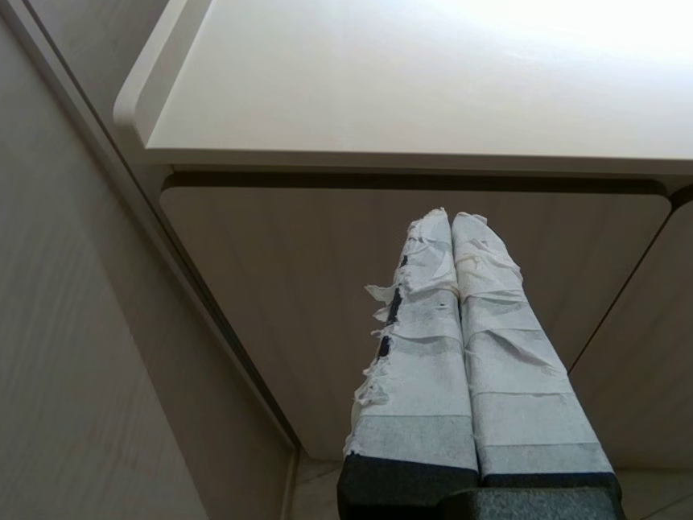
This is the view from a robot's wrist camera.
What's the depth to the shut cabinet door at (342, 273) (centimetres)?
50.5 cm
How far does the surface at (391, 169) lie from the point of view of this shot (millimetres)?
395 mm
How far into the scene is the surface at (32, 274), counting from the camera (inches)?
15.3 in
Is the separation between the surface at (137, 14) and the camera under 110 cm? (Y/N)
Y
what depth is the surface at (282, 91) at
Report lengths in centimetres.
41.7 cm
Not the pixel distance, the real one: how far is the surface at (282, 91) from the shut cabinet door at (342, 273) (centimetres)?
17.5 cm
